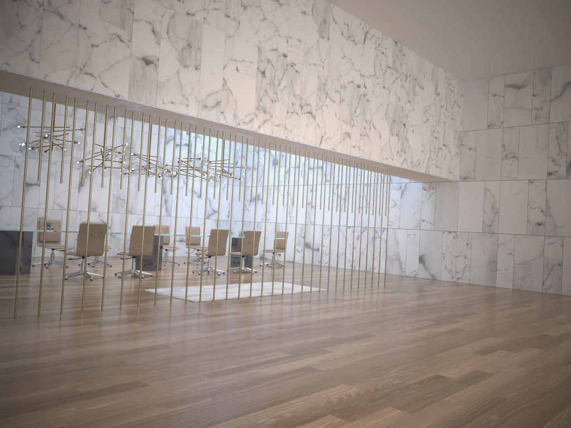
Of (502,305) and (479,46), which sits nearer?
(502,305)

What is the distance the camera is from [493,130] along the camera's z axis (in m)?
11.8

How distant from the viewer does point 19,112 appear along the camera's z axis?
12314mm

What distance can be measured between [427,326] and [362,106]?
15.2 feet

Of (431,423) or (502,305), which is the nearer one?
(431,423)

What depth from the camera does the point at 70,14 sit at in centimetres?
527

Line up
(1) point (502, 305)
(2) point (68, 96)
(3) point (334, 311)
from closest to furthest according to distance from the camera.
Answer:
1. (2) point (68, 96)
2. (3) point (334, 311)
3. (1) point (502, 305)

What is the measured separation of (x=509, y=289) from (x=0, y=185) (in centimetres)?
1227

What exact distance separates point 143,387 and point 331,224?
6.10 meters

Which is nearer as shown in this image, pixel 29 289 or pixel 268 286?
pixel 29 289

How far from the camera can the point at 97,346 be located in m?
4.26

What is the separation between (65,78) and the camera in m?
5.25

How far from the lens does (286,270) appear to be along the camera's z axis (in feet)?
42.0

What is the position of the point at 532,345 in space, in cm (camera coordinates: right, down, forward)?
(266, 141, 532)

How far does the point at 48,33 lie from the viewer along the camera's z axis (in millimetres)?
5118

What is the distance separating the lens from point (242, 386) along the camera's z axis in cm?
342

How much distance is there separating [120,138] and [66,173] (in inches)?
74.7

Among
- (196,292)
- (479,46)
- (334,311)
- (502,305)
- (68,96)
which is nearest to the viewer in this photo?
(68,96)

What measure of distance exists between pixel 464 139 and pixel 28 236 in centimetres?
997

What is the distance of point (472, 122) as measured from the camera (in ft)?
39.9

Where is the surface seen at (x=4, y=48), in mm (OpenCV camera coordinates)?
(-2736, -1617, 4819)

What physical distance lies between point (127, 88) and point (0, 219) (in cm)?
827

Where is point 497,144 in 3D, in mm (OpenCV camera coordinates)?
(5029, -1645, 11720)
